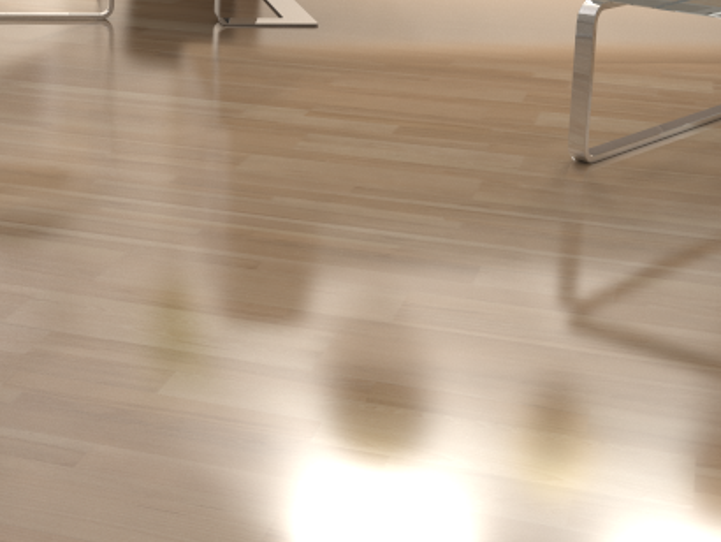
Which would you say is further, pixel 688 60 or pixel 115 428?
pixel 688 60

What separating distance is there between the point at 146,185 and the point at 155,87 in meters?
0.56

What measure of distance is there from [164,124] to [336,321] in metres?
0.79

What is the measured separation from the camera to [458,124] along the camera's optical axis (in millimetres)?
2311

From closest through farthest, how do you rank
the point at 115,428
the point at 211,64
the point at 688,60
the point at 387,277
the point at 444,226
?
the point at 115,428, the point at 387,277, the point at 444,226, the point at 211,64, the point at 688,60

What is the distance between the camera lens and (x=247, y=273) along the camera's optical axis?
1.64m

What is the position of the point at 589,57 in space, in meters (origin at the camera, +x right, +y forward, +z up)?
(0.30, 2.07, 0.28)

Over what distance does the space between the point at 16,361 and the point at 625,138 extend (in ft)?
3.70

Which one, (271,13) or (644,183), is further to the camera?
(271,13)

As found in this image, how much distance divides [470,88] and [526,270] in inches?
35.1

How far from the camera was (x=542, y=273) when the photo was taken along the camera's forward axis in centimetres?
170

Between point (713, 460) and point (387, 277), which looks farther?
point (387, 277)

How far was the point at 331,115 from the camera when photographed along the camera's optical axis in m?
2.32

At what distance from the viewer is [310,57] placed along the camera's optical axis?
273cm

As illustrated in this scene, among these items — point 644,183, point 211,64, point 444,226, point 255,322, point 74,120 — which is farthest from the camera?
point 211,64

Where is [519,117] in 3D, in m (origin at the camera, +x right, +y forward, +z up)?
(0.24, 2.37, 0.23)

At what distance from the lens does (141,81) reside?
8.13ft

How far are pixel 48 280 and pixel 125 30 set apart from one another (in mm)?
1399

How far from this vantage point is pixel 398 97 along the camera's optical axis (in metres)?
2.46

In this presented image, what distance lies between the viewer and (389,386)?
1.39 metres

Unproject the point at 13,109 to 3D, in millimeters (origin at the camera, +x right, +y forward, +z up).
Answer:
(-516, 2256, 236)

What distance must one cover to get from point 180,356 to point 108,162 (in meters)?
0.65

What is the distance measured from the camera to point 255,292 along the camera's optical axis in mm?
1584
